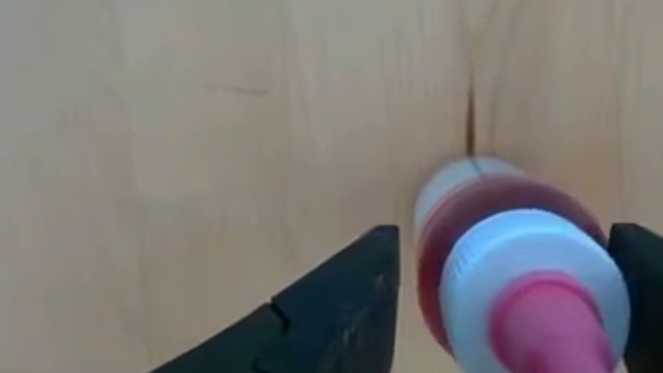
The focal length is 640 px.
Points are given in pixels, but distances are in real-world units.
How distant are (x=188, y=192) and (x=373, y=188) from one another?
0.053 m

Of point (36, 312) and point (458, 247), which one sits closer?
point (458, 247)

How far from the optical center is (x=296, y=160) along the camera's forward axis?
18.6cm

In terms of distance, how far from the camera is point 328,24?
18.1 centimetres

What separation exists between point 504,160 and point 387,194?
0.114 feet

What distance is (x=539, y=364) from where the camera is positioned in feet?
0.252

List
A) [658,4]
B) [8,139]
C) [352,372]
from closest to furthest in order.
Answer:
[352,372] < [658,4] < [8,139]

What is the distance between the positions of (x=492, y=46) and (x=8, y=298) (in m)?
0.156

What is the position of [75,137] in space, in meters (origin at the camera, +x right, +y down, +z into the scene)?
(-0.071, -0.014, 0.192)

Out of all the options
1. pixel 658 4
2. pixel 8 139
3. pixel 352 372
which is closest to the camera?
pixel 352 372

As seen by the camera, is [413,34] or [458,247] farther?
[413,34]

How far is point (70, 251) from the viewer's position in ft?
0.643

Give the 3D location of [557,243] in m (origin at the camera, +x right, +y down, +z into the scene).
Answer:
(0.032, 0.008, 0.088)

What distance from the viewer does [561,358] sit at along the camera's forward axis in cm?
7.4

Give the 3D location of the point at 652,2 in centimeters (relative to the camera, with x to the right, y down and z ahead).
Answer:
(9.3, -5.3, 17.1)

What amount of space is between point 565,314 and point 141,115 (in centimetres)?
14.2

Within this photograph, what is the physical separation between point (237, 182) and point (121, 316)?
0.168ft

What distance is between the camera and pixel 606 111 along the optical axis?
0.576 ft

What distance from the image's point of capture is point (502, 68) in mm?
177

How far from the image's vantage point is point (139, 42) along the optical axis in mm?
188

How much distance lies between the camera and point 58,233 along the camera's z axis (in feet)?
0.642

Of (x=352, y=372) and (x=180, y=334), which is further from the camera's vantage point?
(x=180, y=334)

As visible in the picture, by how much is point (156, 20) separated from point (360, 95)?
61 millimetres
